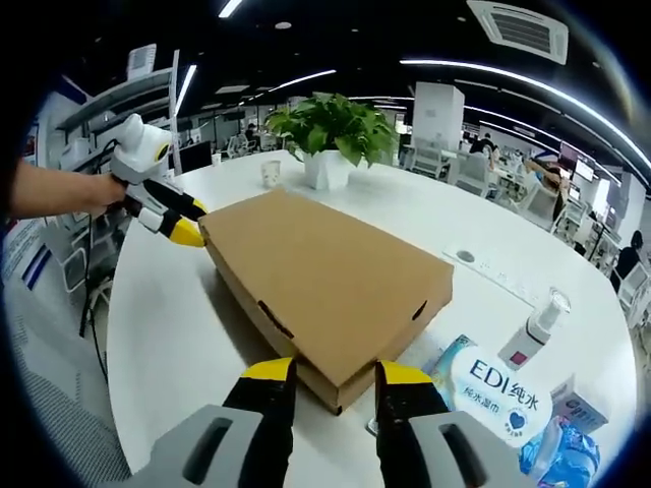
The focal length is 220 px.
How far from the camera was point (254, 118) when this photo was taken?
5200mm

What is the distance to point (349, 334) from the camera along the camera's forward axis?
118mm

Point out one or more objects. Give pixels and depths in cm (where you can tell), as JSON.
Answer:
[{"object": "small cup", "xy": [270, 173], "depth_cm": 64.3}, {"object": "blue packet", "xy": [570, 447]}, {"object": "socket strip", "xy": [478, 261], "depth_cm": 35.0}, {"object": "spray bottle", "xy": [539, 330]}, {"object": "box", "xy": [326, 264], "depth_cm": 16.8}, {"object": "potted green plant", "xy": [331, 127], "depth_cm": 48.6}]

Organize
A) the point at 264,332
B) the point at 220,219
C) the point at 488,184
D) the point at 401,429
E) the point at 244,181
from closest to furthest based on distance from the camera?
the point at 401,429
the point at 264,332
the point at 220,219
the point at 244,181
the point at 488,184

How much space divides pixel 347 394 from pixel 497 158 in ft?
20.205

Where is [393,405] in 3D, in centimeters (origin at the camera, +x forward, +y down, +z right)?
(6.7, 5.5, 2.2)

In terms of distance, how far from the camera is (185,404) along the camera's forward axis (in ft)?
0.448

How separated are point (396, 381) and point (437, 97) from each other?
5.936m

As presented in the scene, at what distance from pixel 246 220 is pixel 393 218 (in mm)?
346

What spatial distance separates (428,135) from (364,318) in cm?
570.9

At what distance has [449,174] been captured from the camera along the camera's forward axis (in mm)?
2366

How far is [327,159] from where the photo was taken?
55.9 cm

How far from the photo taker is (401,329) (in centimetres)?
12.0

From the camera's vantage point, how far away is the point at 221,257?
18.5 centimetres

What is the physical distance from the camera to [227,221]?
0.235 m

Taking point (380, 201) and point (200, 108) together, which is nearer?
point (380, 201)

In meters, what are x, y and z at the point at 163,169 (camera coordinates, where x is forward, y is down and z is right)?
(1.413, -0.885, -1.650)

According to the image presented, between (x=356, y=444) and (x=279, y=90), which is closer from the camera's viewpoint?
(x=356, y=444)
